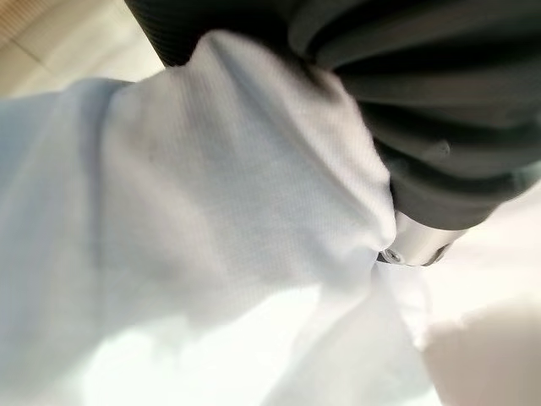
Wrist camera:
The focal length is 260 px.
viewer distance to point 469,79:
4cm.
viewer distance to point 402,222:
8cm.
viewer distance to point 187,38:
7cm.
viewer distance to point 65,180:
8cm.
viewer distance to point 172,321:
9cm.
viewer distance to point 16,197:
8cm.
